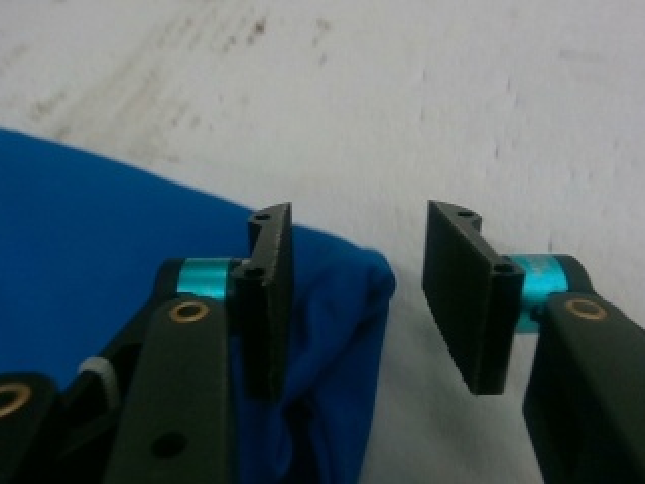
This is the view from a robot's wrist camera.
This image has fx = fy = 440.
Prompt: Range to the surface at (x=476, y=176)?
Response: 128 millimetres

Prompt: From the viewpoint of this shot, is the cloth at (x=41, y=243) under 100 millimetres away? Answer yes or no.
Response: No

